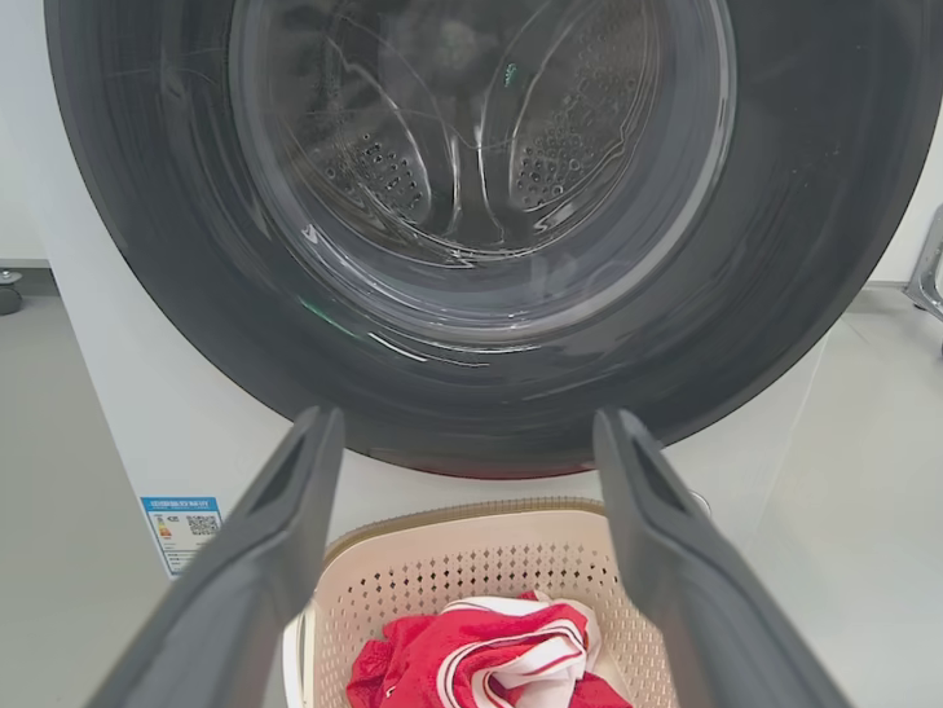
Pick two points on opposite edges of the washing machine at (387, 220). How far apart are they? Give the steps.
True size ~ 53.1 cm
Edge pixels: (38, 220), (898, 220)
Apparent size = 898 - 38 = 860 px
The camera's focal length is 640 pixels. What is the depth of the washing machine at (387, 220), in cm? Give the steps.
Depth = focal length * true size / apparent size = 640 * 53.1 / 860 = 39.5 cm
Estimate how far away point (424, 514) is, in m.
0.519
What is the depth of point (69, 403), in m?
0.883
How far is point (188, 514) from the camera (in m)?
0.559
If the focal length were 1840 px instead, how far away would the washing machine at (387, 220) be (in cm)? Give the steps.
Depth = focal length * true size / apparent size = 1840 * 53.1 / 860 = 113.6 cm
